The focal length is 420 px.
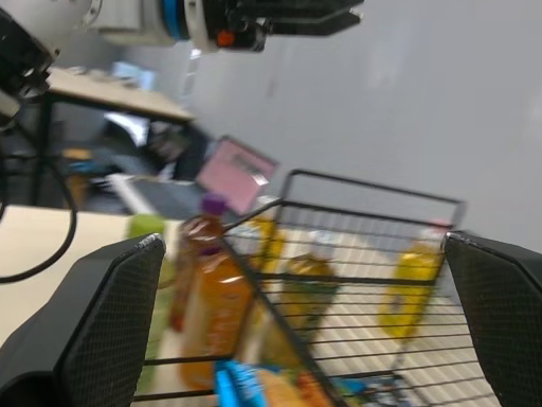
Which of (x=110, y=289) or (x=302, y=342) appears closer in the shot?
(x=110, y=289)

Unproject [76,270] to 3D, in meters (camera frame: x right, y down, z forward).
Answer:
(-0.034, 0.012, 0.073)

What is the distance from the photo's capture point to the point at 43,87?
0.31 m

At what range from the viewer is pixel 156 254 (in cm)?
9.7

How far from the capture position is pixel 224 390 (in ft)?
0.96

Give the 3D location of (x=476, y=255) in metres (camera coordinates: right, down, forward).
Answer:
(0.044, 0.011, 0.088)

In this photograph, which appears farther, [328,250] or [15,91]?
[328,250]

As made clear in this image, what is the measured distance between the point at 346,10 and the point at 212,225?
242 millimetres

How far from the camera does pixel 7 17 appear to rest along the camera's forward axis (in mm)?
270

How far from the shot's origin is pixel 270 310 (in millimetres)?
202

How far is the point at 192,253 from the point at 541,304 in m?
0.38

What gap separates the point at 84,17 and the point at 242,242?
0.20m

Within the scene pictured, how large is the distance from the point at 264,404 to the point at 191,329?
0.403ft

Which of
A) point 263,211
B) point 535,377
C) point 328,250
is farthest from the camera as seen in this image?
point 328,250

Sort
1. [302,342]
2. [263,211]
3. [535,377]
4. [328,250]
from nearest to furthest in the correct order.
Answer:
[535,377], [302,342], [263,211], [328,250]

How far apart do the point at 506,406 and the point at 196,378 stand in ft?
1.12

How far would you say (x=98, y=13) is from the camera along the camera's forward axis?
30.4cm

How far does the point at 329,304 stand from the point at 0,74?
327 mm

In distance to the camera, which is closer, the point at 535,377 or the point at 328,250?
the point at 535,377

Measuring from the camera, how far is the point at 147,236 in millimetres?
94

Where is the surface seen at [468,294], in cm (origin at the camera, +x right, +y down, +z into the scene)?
(4.4, 2.0, 9.1)

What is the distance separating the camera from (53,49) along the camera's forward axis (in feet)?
0.98

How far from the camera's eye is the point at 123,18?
0.31 metres
